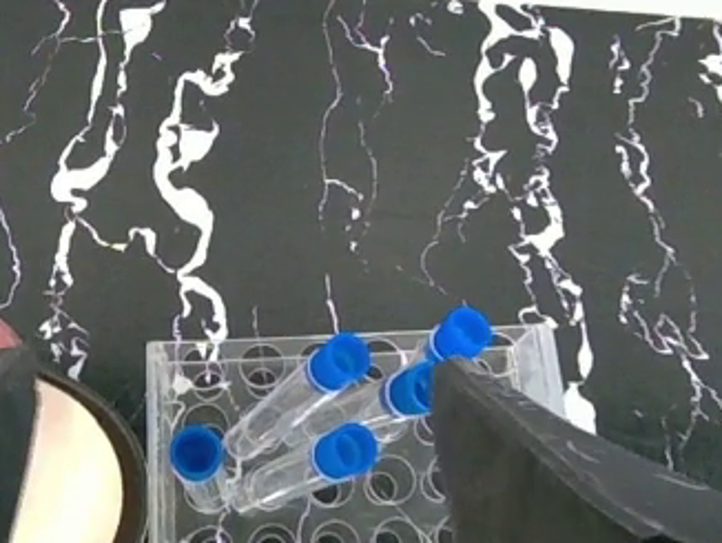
**Is it more than 20 inches from the camera to the point at (346, 47)?**
no

**is the point at (574, 123) more distant from the lens than the point at (548, 468)**
yes

**Tell me the distance from the viewpoint to the point at (643, 211). (in inches) Round it. Reply in plain English.**
Estimated at 14 inches.

**What depth would a depth sensor at the camera report for the point at (428, 196)? (in inches) Round it. Reply in plain English.**
About 13 inches from the camera.

**How much distance separates the camera from the point at (508, 21)? (in inches) Round it. Reply in plain English.**
Roughly 15 inches from the viewpoint.

**I'd like the distance from the camera to the point at (539, 131). (in inches) Round it. Reply in plain English.**
It's 14 inches away.

**Give an estimate of the distance between the point at (548, 468) and the point at (643, 211). (in inches) Round it. Reply in plain English.**
About 11 inches, straight-line.

